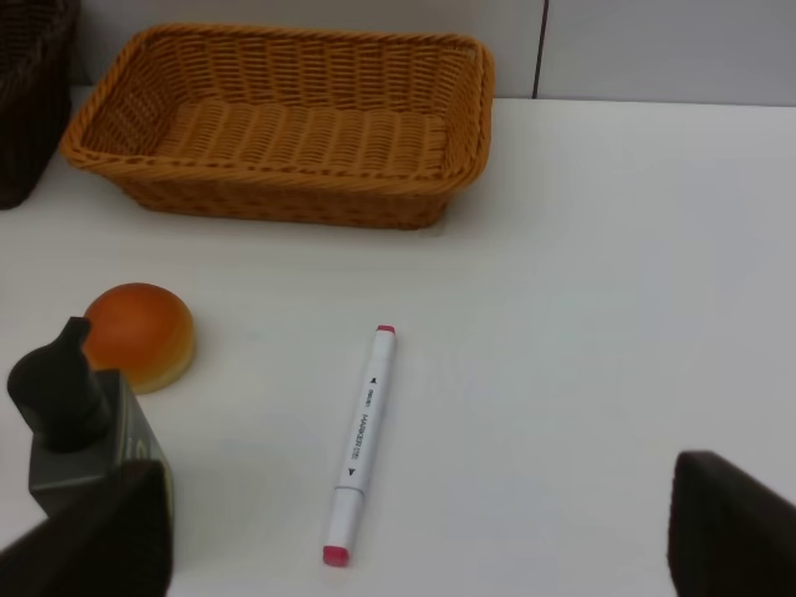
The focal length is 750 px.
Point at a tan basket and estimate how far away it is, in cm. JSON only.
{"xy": [296, 124], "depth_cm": 64.6}
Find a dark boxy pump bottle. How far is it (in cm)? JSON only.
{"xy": [83, 417], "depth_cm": 31.4}
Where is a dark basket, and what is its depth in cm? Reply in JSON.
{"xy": [34, 52], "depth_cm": 55.4}
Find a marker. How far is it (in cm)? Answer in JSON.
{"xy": [361, 447], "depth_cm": 41.9}
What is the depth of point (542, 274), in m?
0.523
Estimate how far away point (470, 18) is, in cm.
61.8
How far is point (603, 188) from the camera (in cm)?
58.3
